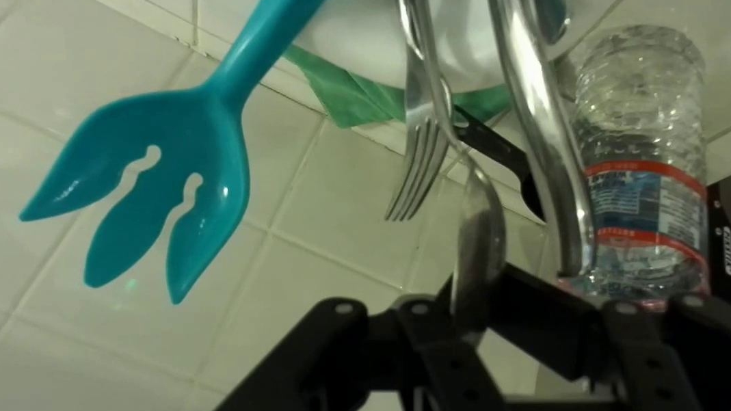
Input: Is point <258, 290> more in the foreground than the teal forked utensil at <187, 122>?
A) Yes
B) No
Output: B) No
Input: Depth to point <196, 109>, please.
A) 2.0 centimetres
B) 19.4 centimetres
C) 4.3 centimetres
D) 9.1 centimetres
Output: B) 19.4 centimetres
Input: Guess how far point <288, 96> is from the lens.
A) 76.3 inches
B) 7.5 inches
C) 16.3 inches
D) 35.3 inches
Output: C) 16.3 inches
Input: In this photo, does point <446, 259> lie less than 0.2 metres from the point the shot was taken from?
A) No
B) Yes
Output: A) No
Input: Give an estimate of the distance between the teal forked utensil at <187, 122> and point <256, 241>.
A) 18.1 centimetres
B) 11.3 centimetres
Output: A) 18.1 centimetres
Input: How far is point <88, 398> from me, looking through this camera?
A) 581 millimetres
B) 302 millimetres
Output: B) 302 millimetres
